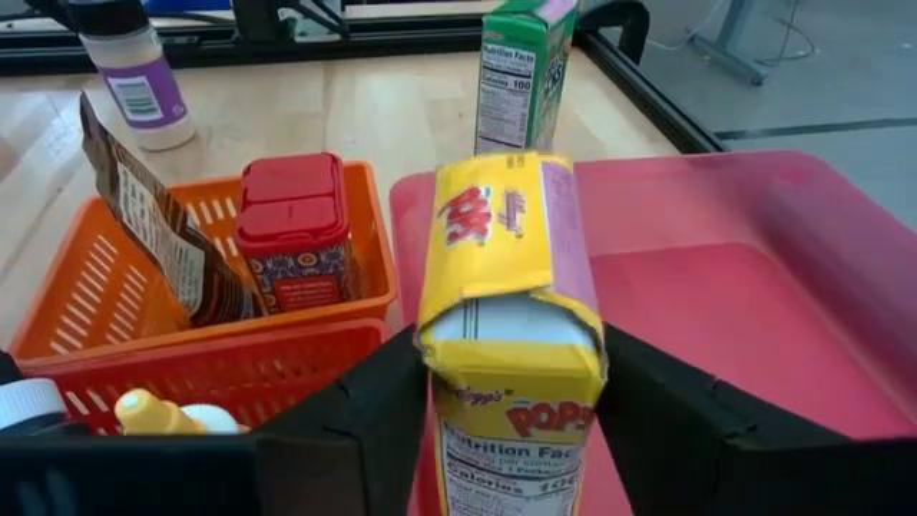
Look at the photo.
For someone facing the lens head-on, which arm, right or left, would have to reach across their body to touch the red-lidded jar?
Left
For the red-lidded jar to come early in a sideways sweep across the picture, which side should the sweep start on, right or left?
Left
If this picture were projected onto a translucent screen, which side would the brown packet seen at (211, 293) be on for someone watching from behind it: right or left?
Right
